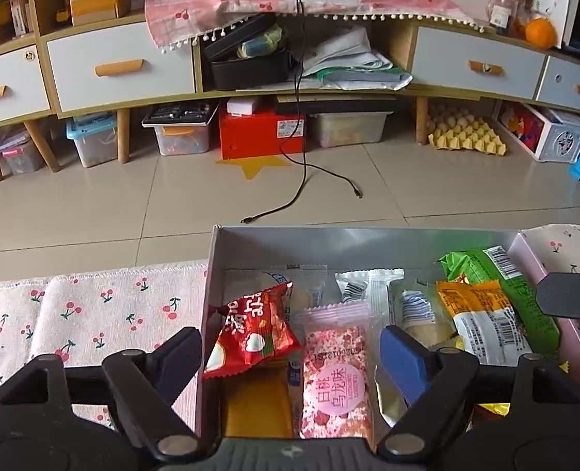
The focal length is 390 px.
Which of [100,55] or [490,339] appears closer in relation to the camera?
[490,339]

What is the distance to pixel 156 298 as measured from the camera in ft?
0.889

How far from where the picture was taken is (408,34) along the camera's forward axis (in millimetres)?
863

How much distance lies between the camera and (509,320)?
0.204m

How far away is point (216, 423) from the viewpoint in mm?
180

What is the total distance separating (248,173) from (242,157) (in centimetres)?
6.9

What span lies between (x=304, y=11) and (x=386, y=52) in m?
0.318

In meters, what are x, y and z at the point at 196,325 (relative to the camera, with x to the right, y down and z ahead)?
(-0.065, 0.062, 0.256)

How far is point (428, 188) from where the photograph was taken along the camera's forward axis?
960mm

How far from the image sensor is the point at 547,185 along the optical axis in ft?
3.366

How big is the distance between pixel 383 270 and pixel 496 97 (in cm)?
101.4

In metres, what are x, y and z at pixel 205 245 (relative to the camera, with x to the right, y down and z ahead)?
(-0.176, 0.021, 0.788)

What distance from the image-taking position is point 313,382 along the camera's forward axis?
184 millimetres

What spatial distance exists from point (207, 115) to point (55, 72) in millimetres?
414

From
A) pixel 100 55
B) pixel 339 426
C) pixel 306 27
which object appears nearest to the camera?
pixel 339 426

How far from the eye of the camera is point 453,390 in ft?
0.250

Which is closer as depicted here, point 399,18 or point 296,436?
point 296,436

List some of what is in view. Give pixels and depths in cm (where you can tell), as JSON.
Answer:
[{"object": "pink packet", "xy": [335, 383], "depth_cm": 17.8}, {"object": "red packet", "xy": [250, 334], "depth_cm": 19.9}, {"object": "black cable", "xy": [297, 194]}, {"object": "grey box", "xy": [345, 239], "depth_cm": 28.0}, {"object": "cherry-print cloth", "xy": [35, 321], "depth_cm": 24.6}]
